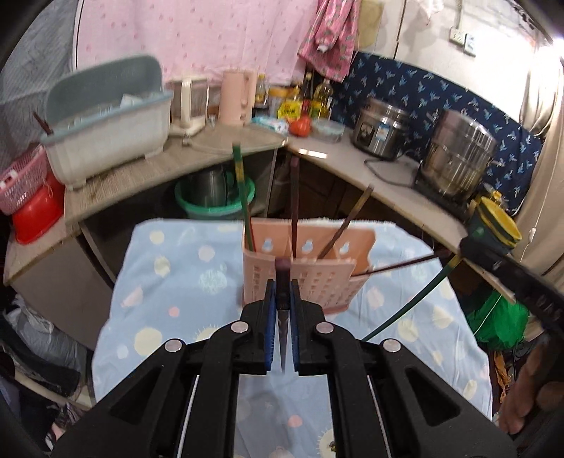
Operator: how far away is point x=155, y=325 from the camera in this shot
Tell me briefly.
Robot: About 0.276 m from the camera.
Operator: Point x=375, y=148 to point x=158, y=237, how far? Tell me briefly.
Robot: 0.915 m
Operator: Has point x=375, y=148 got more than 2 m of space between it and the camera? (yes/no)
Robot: no
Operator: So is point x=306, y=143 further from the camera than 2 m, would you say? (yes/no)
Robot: no
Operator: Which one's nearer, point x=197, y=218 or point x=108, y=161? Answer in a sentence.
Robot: Point x=108, y=161 sits closer.
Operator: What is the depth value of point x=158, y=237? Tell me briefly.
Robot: Estimated at 0.393 m.
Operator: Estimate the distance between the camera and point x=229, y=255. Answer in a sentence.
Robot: I'd estimate 0.399 m.
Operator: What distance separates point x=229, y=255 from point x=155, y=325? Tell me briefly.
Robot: About 0.190 m, straight-line.
